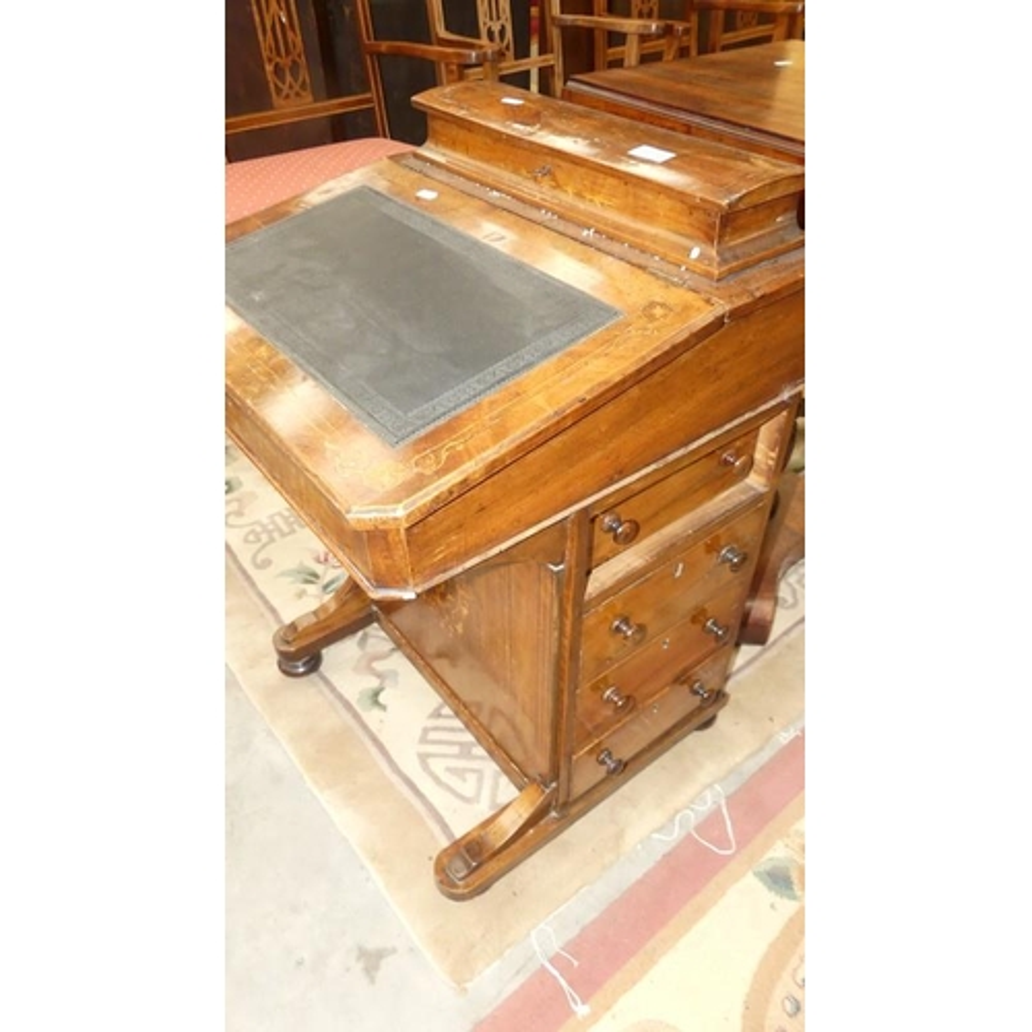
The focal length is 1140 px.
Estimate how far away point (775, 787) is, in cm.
163.1
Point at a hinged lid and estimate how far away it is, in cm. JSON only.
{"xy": [620, 174], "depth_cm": 123.3}
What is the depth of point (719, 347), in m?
1.14
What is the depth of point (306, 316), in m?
1.17
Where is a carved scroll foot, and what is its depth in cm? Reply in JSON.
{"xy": [492, 845], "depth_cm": 148.9}
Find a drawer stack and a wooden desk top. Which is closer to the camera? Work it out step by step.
Drawer stack: pixel (665, 603), depth ~ 137.9 cm
Wooden desk top: pixel (572, 393), depth ~ 104.1 cm
Depths: 104.1 < 137.9
Answer: wooden desk top
